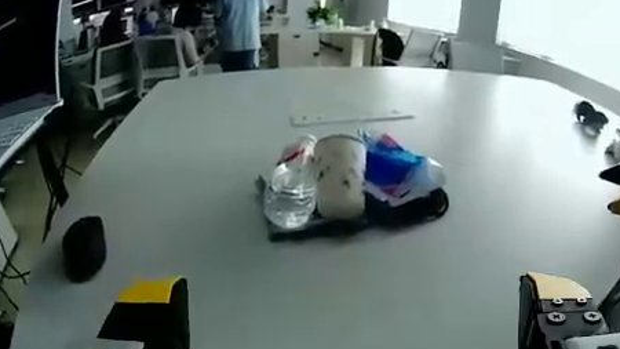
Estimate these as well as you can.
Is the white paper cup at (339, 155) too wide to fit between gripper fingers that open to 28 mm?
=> yes
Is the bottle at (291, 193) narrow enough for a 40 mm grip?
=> no
